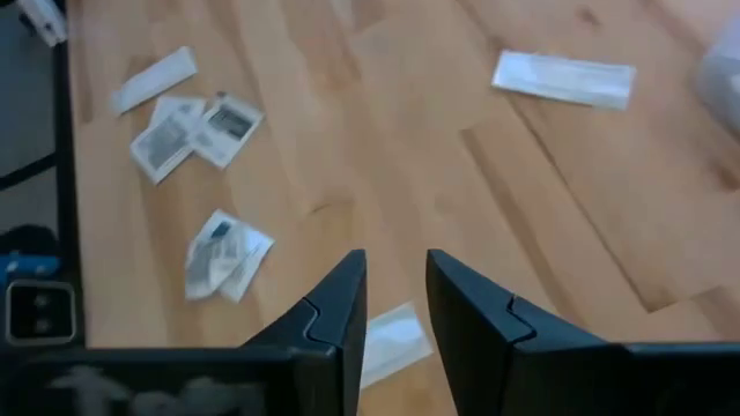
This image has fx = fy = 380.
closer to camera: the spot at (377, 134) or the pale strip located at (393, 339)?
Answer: pale strip located at (393, 339)
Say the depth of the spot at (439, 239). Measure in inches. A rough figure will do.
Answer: 10
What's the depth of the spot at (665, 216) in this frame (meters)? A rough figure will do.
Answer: 0.23
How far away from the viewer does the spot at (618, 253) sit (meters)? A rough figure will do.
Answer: 0.22
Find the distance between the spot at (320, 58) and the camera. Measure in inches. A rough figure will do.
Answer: 13
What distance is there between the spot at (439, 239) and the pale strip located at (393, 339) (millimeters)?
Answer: 70
